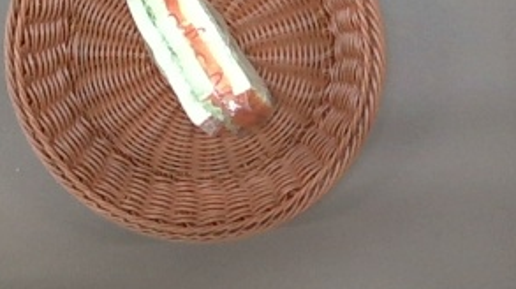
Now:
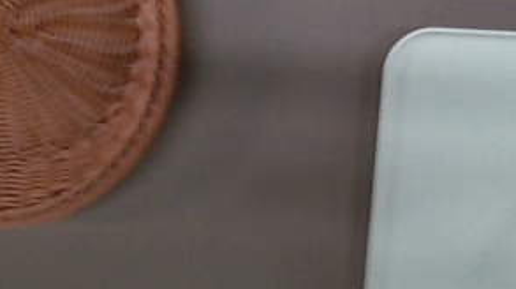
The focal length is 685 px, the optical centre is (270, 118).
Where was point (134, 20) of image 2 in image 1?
[327, 28]
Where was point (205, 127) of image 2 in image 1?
[397, 113]
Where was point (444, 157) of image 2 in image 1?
out of view
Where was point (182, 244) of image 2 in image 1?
[391, 225]
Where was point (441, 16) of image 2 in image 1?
out of view
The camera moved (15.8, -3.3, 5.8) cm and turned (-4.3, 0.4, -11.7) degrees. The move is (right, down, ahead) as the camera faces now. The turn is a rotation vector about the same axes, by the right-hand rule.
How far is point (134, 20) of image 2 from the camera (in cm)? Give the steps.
Match in image 1: (327, 28)
Lens distortion: small
Corrected for the turn = (327, 28) rotated by (4.3, -0.4, 11.7) degrees = (345, -11)
Disparity in x = 345 - 134 = 211 px
Pixels from centre = 345 - 270 = 75 px
Depth = (focal length * move right - pixels from centre * move ahead) / disparity = (685 * 15.8 - 75 * 5.8) / 211 = (10823 - 435) / 211 = 10388 / 211 = 49.2 cm
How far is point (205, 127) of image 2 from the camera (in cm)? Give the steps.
Match in image 1: (397, 113)
Lens distortion: small
Corrected for the turn = (397, 113) rotated by (4.3, -0.4, 11.7) degrees = (396, 87)
Disparity in x = 396 - 205 = 191 px
Pixels from centre = 396 - 270 = 126 px
Depth = (focal length * move right - pixels from centre * move ahead) / disparity = (685 * 15.8 - 126 * 5.8) / 191 = (10823 - 730.8) / 191 = 10092.2 / 191 = 52.8 cm
